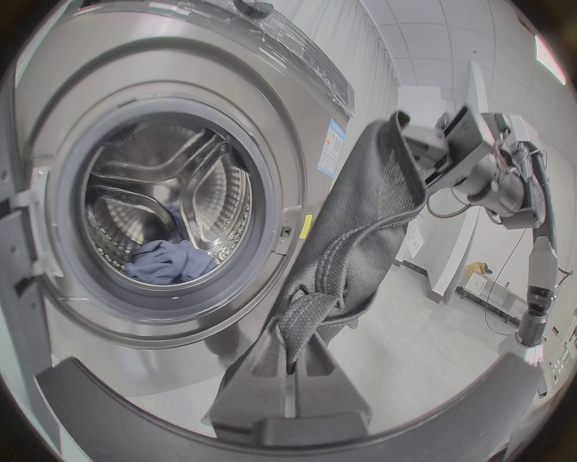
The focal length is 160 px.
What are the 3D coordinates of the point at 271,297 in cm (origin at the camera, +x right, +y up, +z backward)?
(-4.0, -15.3, -34.9)

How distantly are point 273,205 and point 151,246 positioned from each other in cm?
31.0

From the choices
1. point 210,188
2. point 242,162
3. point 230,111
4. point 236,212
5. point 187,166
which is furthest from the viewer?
point 236,212

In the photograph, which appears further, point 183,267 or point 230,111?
point 183,267

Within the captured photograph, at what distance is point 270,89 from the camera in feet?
0.579

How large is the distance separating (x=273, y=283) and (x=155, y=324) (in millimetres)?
242

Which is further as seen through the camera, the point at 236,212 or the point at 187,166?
the point at 236,212

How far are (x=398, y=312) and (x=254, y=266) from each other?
113.9cm

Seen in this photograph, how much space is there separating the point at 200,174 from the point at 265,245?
1.017 feet

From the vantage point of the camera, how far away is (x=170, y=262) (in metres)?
0.274

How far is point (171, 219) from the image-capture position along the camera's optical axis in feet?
1.271

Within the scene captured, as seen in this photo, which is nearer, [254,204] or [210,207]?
[254,204]

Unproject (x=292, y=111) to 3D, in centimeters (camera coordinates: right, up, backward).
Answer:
(0.6, 18.5, -21.1)

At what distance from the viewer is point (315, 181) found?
12.09 inches

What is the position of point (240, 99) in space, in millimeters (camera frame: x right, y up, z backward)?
(-62, 174, -168)

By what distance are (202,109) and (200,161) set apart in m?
0.303

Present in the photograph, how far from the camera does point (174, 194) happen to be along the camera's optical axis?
1.216 feet

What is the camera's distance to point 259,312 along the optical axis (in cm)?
34.5

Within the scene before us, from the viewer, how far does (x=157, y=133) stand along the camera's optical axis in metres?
0.298

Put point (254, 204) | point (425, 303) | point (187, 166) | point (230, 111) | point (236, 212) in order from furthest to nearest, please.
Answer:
point (425, 303) → point (236, 212) → point (187, 166) → point (254, 204) → point (230, 111)

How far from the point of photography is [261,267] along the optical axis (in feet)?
1.003

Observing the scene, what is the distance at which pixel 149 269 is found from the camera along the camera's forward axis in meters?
0.252

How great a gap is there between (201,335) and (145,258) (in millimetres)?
208
